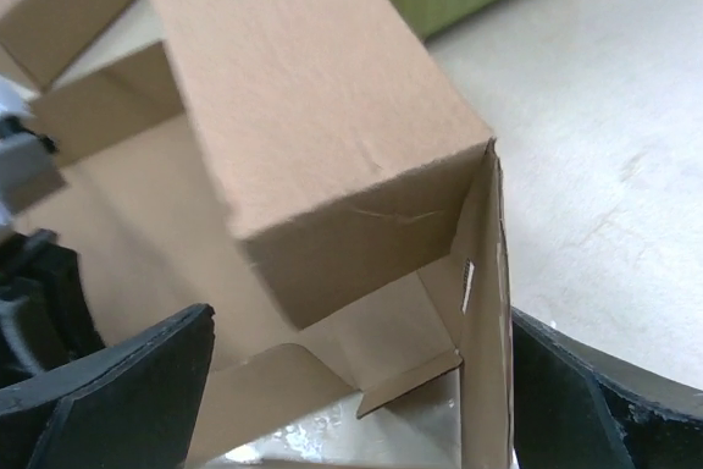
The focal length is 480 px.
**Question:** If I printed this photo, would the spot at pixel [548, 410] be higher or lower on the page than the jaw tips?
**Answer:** In the photo, the spot at pixel [548, 410] appears lower than the jaw tips.

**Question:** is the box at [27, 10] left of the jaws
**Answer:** Yes.

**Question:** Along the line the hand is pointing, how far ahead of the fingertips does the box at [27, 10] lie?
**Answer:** Around 30.0 cm to go.

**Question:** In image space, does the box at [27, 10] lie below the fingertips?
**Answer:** No.

